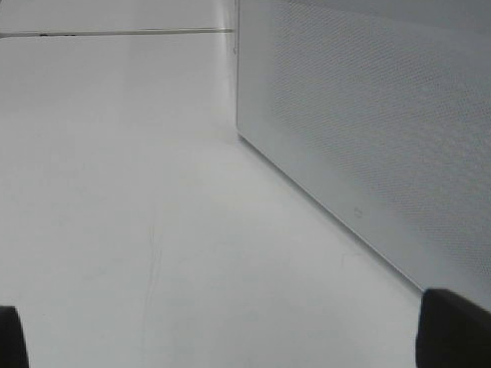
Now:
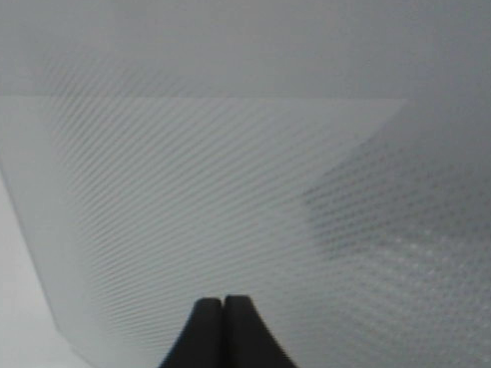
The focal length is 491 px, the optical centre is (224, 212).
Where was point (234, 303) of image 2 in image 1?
on the gripper
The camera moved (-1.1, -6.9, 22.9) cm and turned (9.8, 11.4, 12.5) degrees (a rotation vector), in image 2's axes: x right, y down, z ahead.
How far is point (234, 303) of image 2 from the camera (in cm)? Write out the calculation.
Match in image 1: it moves with the camera, so can't triangulate
Depth ≈ 11.3 cm
